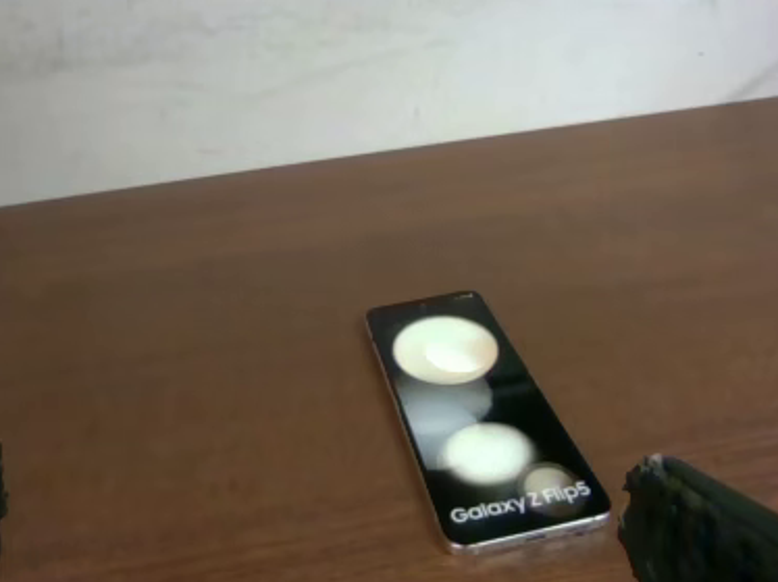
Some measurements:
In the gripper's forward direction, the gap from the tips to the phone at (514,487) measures 14 centimetres.
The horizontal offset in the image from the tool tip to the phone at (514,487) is 8 centimetres right.
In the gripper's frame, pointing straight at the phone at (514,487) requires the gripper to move down.
